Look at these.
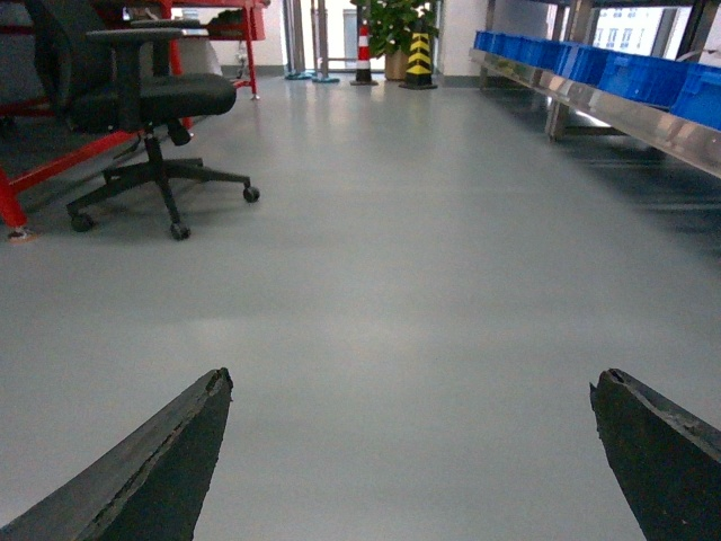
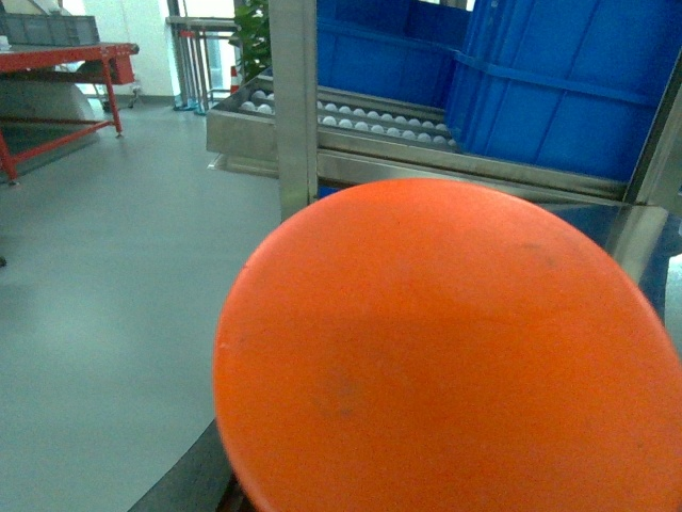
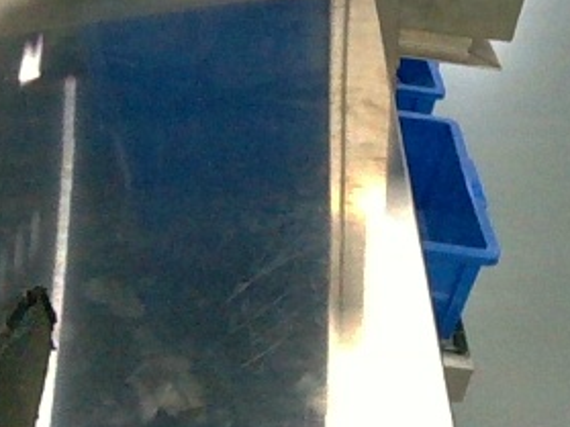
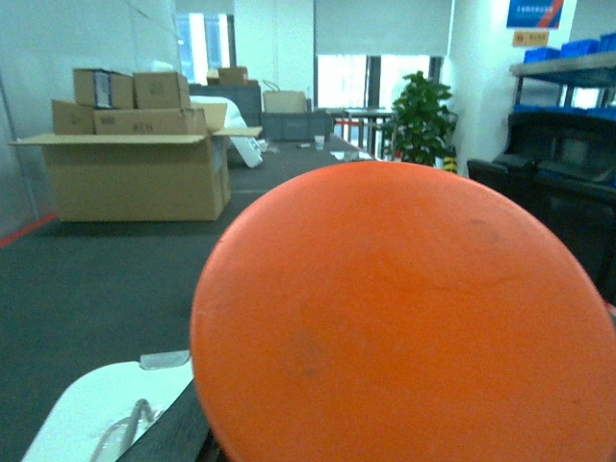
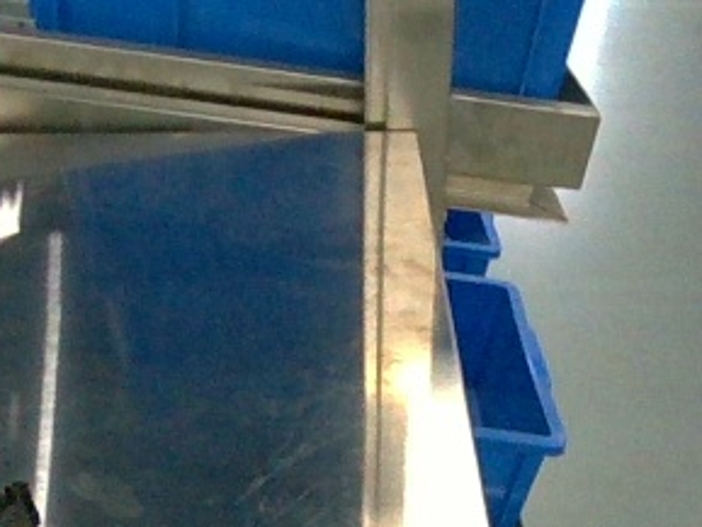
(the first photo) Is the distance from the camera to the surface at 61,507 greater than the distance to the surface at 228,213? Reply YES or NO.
NO.
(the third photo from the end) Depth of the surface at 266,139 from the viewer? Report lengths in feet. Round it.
2 feet or so.
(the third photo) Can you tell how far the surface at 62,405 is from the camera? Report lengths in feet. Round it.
The surface at 62,405 sits about 1 foot away.
